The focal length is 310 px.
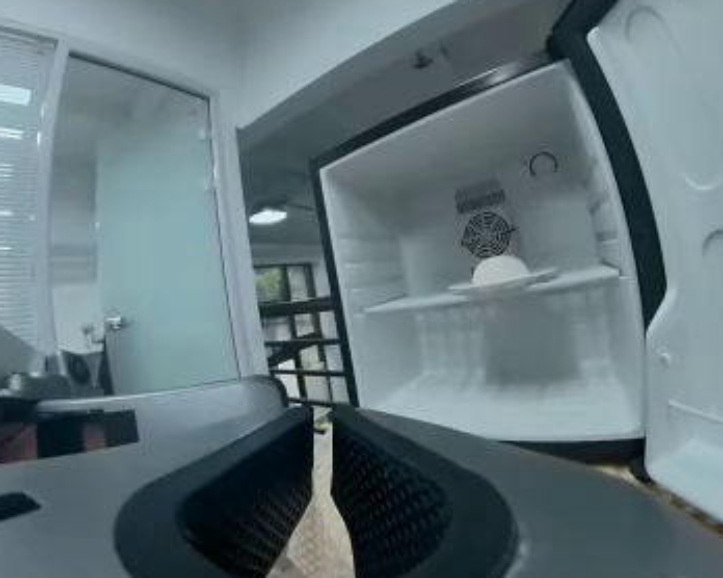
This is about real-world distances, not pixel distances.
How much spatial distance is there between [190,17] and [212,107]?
0.721m

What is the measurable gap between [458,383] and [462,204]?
12.83 inches

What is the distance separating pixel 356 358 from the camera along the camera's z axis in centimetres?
48.4

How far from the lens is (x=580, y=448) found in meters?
0.317

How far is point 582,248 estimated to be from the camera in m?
0.456

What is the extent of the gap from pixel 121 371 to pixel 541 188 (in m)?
1.605

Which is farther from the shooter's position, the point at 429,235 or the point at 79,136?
the point at 79,136

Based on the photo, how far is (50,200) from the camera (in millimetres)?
904

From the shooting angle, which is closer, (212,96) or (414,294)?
(414,294)

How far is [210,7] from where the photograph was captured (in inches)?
62.30

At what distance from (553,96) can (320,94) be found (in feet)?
5.334

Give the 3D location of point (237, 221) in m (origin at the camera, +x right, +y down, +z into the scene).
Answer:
(-0.722, -0.391, 1.717)

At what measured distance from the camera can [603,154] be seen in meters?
0.269

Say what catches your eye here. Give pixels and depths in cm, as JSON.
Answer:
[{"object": "plate", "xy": [499, 287], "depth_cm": 39.8}]

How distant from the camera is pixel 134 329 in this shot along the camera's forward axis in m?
1.223

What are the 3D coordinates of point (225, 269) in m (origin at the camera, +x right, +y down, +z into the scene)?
(-0.764, -0.103, 1.662)

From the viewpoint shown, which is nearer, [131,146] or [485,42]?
[131,146]

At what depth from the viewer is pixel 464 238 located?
565 mm
